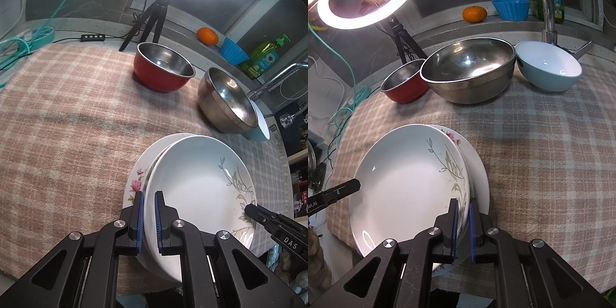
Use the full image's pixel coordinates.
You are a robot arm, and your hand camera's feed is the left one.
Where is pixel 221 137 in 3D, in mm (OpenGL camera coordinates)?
(136, 34, -271)

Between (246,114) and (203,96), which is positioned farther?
(246,114)

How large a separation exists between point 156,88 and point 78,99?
0.12m

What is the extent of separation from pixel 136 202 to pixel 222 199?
142 millimetres

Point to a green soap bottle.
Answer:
(262,57)

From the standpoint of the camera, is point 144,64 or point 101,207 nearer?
point 101,207

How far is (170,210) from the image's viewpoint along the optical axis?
9.2 cm

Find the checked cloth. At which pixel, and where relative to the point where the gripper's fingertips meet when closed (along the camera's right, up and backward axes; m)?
[57,132], offset (-0.118, 0.066, -0.025)

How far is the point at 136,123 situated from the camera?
0.20 m

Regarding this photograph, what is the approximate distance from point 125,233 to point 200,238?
4.1cm

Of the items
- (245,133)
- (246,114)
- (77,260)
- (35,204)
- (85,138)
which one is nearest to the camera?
(77,260)

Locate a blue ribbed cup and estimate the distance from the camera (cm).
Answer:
[233, 51], 34.6 cm

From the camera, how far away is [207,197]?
17.8 cm

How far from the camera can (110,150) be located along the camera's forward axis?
176 millimetres

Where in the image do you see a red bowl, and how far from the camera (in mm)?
(164, 69), 183 mm

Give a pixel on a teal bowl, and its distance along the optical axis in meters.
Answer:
(259, 134), 0.271 meters

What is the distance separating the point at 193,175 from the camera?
176mm

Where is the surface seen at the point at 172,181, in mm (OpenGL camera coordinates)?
(21, -31, -158)

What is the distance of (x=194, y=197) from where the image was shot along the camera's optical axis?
0.17m

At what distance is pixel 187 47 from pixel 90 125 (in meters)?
0.41

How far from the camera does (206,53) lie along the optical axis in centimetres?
38.1

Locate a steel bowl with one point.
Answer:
(227, 104)

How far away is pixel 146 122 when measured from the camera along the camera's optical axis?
0.675 ft
